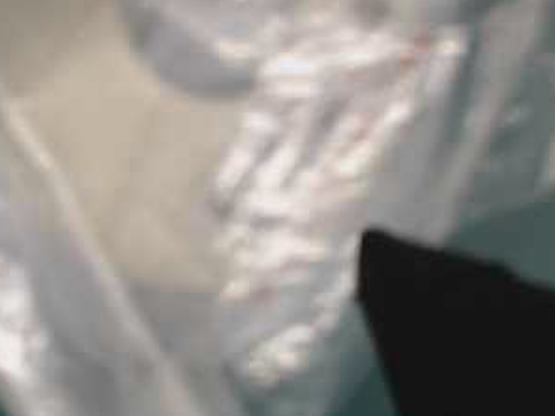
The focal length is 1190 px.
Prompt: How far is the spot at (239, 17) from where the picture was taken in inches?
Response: 11.9 in

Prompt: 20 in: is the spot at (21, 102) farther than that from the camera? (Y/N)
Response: N

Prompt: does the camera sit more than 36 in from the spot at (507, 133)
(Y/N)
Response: N

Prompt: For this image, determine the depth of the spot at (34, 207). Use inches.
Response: 10.3 in

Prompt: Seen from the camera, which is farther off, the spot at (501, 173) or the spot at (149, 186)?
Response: The spot at (501, 173)

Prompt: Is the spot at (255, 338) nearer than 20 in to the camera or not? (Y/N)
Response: Y

